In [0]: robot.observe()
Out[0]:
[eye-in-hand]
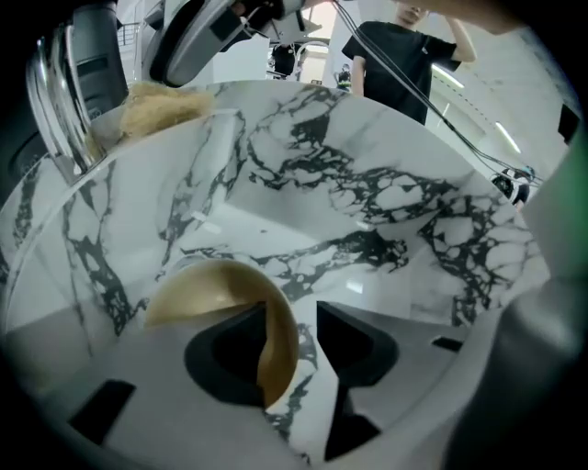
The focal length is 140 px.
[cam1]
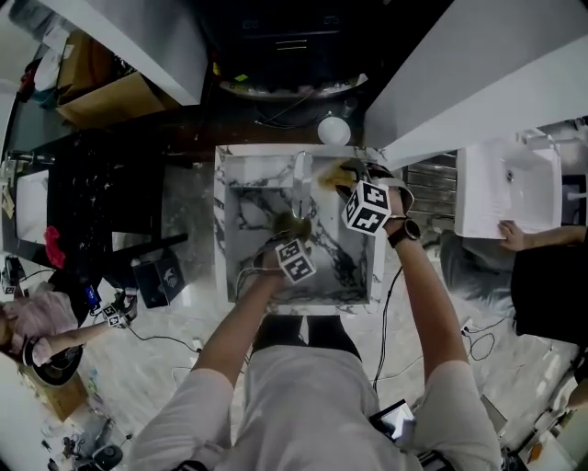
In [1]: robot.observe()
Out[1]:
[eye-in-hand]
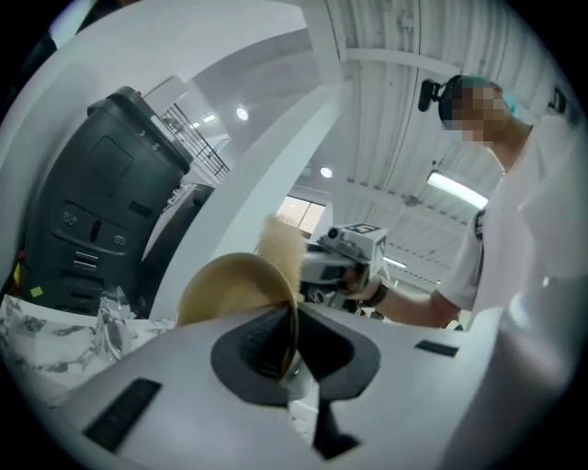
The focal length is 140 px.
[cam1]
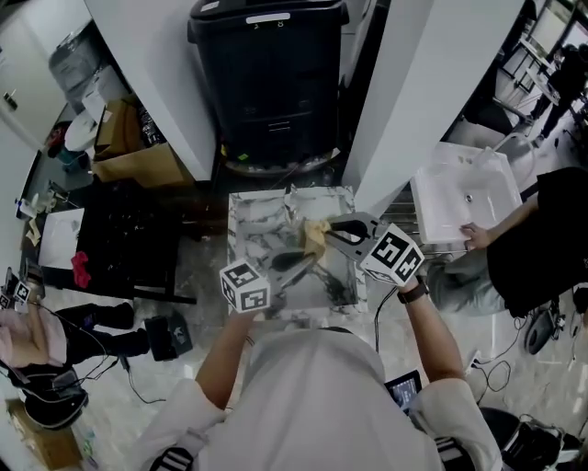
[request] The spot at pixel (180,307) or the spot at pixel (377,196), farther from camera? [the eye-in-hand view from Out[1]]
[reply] the spot at pixel (377,196)
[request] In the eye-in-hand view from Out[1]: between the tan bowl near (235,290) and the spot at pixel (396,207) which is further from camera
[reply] the spot at pixel (396,207)
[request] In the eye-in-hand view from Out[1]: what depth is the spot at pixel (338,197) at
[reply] 255.0 cm
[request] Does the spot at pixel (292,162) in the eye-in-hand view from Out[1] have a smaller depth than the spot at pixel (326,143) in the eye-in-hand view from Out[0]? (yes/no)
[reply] no
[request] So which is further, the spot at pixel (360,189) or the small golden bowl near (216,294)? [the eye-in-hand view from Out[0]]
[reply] the spot at pixel (360,189)
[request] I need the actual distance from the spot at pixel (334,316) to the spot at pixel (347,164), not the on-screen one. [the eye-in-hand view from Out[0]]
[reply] 18.1 cm
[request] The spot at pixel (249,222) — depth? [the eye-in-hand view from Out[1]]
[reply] 52.8 cm
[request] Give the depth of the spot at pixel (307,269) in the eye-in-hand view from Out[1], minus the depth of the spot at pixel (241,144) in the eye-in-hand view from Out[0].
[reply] -3.8 cm
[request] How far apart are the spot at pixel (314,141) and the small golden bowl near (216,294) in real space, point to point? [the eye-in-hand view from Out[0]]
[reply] 21.6 cm
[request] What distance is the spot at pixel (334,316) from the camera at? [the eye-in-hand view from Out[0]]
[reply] 7.1 cm
